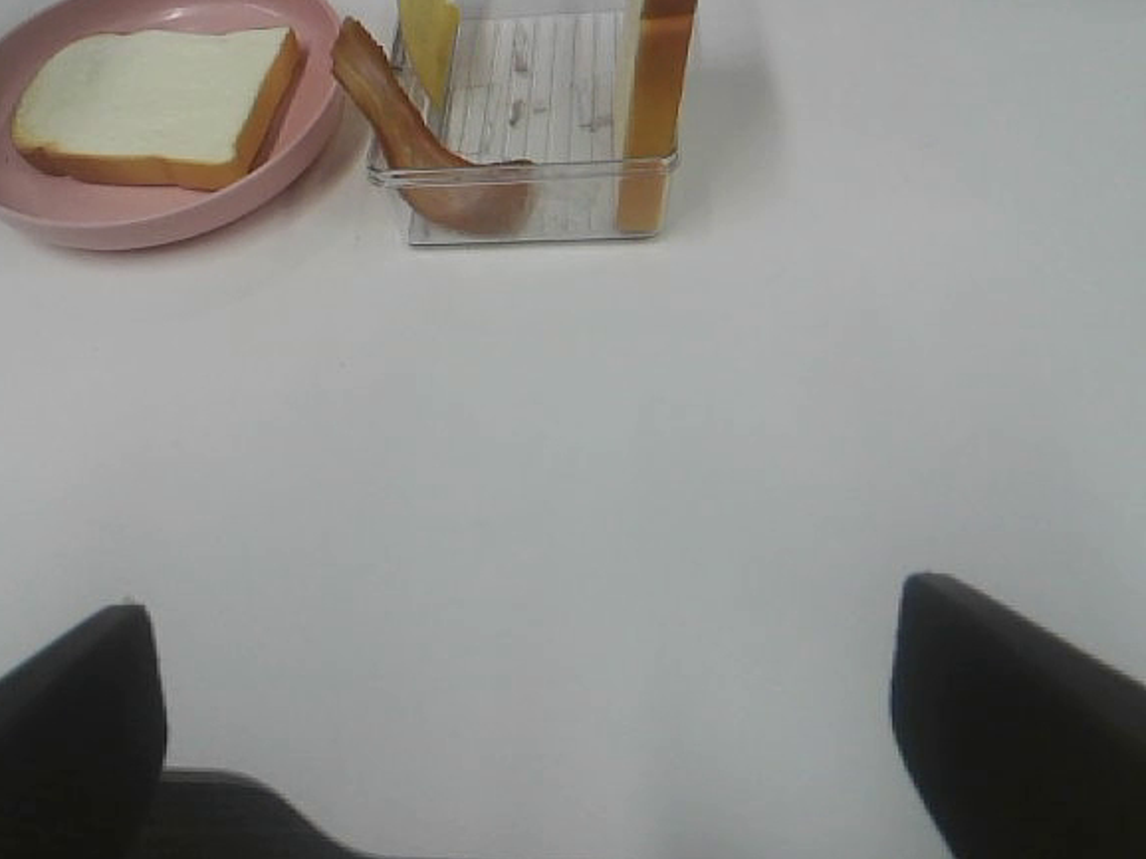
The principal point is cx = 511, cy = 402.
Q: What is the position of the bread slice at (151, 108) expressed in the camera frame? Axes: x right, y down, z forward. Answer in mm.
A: [-177, -143, 490]
